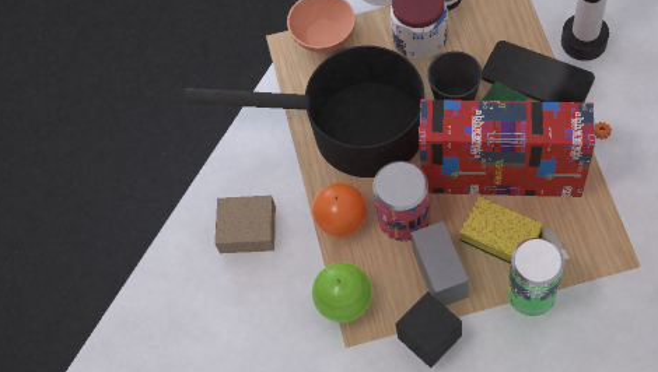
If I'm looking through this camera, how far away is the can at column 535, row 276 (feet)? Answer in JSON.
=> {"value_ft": 4.1}
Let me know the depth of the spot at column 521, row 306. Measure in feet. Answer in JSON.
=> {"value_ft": 4.4}
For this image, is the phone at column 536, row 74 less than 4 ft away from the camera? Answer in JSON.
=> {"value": false}
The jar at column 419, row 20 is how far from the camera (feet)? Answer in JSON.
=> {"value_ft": 4.9}
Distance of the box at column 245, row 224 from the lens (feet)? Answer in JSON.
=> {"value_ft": 4.7}
